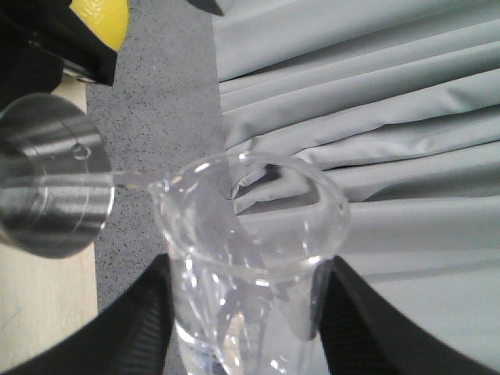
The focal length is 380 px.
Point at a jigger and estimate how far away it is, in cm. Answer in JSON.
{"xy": [51, 188], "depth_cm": 10.9}
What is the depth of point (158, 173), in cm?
44.2
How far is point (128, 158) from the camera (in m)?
0.395
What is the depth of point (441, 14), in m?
0.569
